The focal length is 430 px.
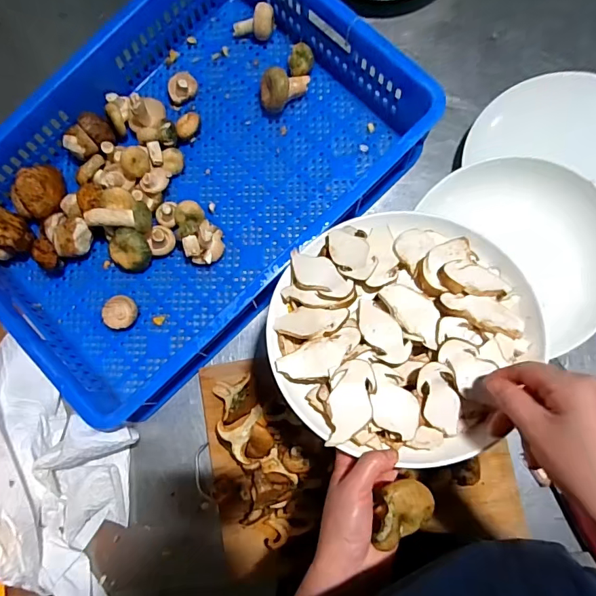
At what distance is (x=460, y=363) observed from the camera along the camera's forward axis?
0.381 metres

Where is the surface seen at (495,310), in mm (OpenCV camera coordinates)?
(173, 14, 403)

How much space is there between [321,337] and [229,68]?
0.492 m

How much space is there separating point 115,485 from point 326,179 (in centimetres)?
51.7

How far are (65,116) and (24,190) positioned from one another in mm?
123

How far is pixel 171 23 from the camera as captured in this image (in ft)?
2.173

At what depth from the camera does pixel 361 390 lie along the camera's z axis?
38.0 centimetres

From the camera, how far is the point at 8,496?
48.2 cm

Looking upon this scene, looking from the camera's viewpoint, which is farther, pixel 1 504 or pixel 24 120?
pixel 24 120

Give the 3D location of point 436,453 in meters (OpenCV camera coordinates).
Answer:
(0.118, 0.136, 0.373)

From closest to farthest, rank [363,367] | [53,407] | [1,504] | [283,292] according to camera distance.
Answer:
[363,367] < [283,292] < [1,504] < [53,407]

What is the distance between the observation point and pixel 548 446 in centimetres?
29.1

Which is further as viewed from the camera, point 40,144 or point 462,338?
point 40,144

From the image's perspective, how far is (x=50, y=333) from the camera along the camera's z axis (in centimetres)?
58.0

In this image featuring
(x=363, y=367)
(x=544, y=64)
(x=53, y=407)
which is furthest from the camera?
(x=544, y=64)

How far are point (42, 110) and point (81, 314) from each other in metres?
0.281

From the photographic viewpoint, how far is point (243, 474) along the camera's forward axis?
21.17 inches

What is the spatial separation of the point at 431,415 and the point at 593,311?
0.301 m

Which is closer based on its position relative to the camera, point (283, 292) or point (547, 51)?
point (283, 292)

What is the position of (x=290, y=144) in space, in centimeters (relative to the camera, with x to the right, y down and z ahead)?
(-1.5, -21.9, 66.1)

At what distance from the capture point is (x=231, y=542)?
0.521m

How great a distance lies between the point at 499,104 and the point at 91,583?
0.840m

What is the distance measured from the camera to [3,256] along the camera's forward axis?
1.920ft
